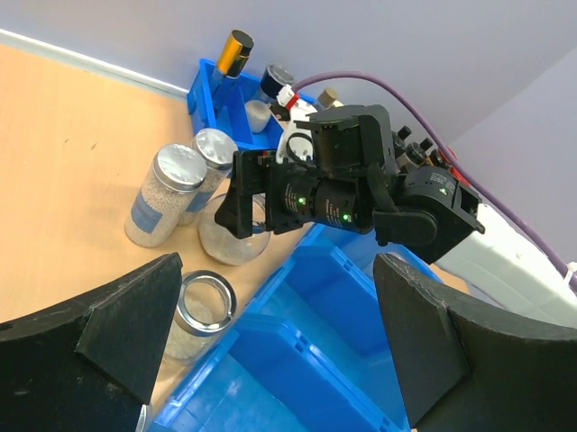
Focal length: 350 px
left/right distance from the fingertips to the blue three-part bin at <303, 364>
right: 20 mm
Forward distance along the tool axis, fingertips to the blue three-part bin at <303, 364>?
41 mm
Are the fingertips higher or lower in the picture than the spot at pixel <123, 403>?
higher
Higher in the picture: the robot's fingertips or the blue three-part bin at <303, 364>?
the robot's fingertips
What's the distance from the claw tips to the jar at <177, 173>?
260 mm
